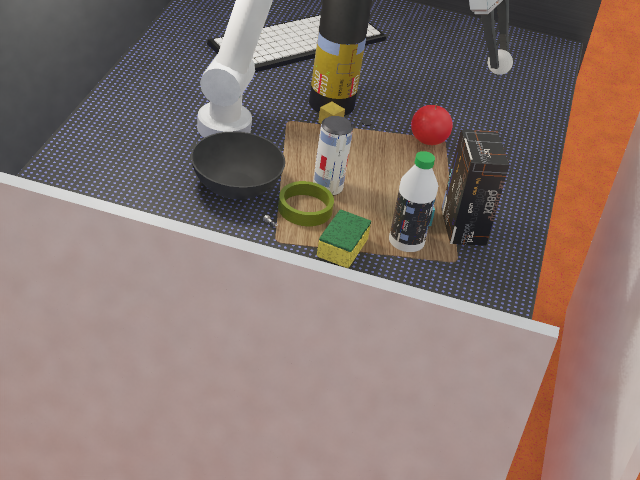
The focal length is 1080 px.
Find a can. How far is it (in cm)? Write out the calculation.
Position in the image: (333, 153)
Opposite edges: (327, 187), (338, 116)
Apparent span = √((338 − 327)² + (187 − 116)²) = 72 px
Actual span ≈ 12.3 cm
Depth = focal length × actual span / apparent span = 1080 × 12.3 / 72 = 184.5 cm
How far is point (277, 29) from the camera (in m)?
2.223
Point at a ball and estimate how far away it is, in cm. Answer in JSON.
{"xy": [503, 62], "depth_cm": 170.4}
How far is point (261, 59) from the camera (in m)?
2.124
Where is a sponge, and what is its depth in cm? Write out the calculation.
Position in the image: (343, 238)
Opposite edges: (325, 231), (363, 245)
Apparent span = √((363 − 325)² + (245 − 231)²) = 40 px
Actual span ≈ 6.6 cm
Depth = focal length × actual span / apparent span = 1080 × 6.6 / 40 = 178.2 cm
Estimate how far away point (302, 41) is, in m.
2.198
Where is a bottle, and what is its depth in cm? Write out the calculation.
Position in the image: (414, 205)
Opposite edges: (397, 197), (433, 205)
Apparent span = √((433 − 397)² + (205 − 197)²) = 37 px
Actual span ≈ 5.8 cm
Depth = focal length × actual span / apparent span = 1080 × 5.8 / 37 = 169.3 cm
